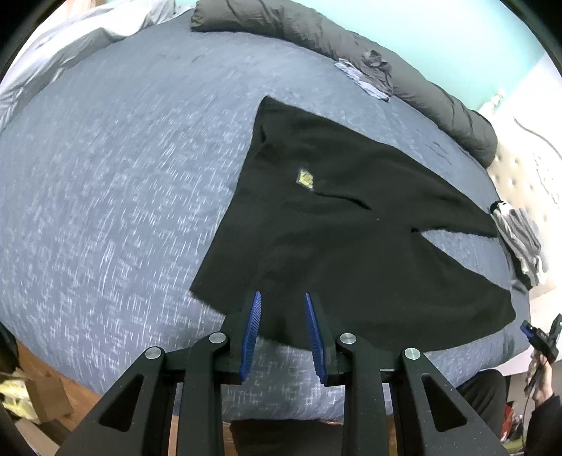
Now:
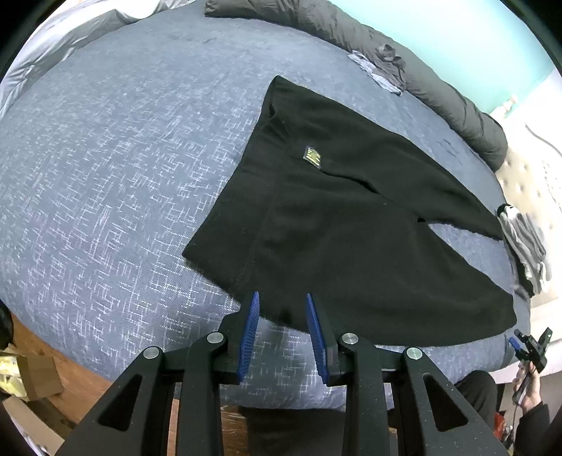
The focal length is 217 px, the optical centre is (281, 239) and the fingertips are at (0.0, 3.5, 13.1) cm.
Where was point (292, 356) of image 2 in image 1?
[297, 373]
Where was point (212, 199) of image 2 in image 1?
[212, 231]
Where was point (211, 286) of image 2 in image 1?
[218, 315]
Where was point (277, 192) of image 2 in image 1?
[274, 221]
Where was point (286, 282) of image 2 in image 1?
[288, 307]
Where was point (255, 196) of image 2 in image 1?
[253, 228]
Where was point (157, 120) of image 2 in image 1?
[152, 150]
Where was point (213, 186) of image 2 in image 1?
[212, 218]
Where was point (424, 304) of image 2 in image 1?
[421, 314]
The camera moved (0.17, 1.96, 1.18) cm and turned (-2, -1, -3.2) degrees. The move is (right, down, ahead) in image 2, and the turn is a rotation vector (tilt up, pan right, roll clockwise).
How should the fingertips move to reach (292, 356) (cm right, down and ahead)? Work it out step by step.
In image 1: (297, 373)
Lens distortion: too large to triangulate
Estimated depth: about 17.0 cm
Right of the camera: about 1.0 cm
Down from the camera: about 10.3 cm
From the fingertips = (right, down, depth) - fingertips = (1.0, 10.3, 17.0) - (0.0, 3.5, 13.1) = (1.0, 6.8, 3.9) cm
Between the fingers? no
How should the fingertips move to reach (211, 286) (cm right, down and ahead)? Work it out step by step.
In image 1: (218, 315)
Lens distortion: too large to triangulate
Estimated depth: about 17.1 cm
Right of the camera: about -5.8 cm
Down from the camera: about 3.9 cm
From the fingertips = (right, down, depth) - fingertips = (-5.8, 3.9, 17.1) - (0.0, 3.5, 13.1) = (-5.8, 0.4, 4.0) cm
Between the fingers? no
